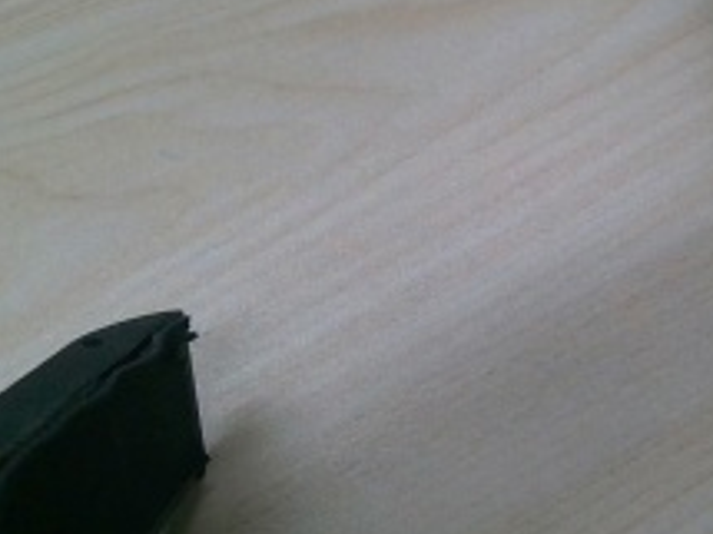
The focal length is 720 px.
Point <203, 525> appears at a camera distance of 9.7 centimetres.
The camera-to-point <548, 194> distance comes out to 11.3 centimetres.
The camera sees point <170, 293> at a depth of 11.5 centimetres.
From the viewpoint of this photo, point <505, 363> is 10.1 centimetres away.
